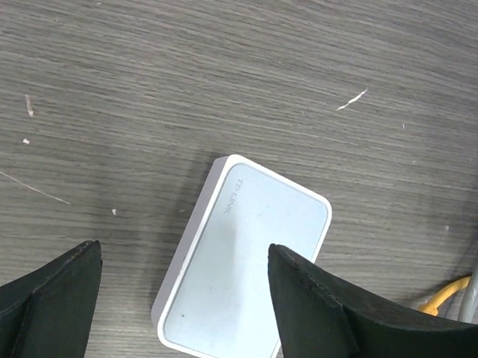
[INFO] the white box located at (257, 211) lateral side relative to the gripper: right
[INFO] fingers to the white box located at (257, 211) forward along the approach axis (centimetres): 4
